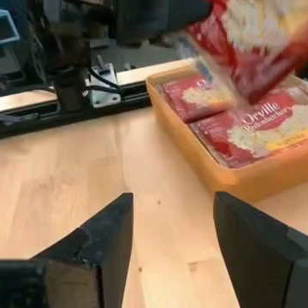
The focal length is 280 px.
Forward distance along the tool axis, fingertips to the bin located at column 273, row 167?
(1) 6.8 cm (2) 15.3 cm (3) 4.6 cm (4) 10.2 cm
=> 2
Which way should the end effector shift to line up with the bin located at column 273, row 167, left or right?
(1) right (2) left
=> 1
